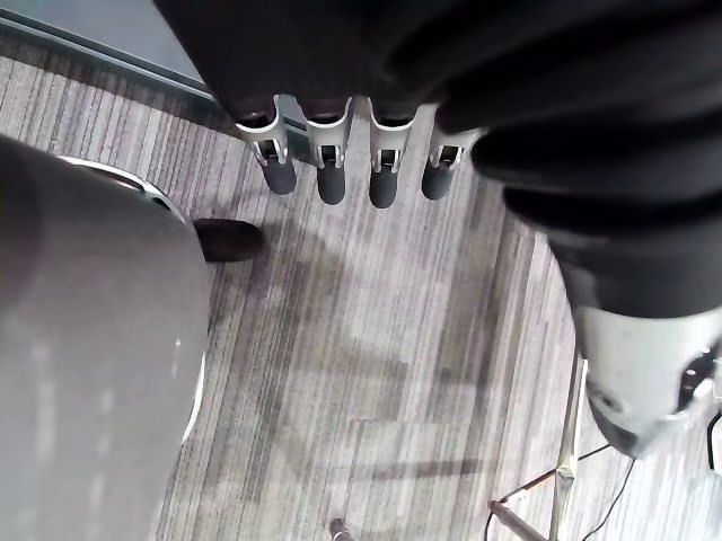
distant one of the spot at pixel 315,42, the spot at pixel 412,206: the spot at pixel 412,206
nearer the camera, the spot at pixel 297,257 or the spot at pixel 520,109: the spot at pixel 520,109
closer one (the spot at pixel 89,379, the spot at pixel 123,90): the spot at pixel 89,379
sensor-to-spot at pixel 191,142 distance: 53.1 centimeters
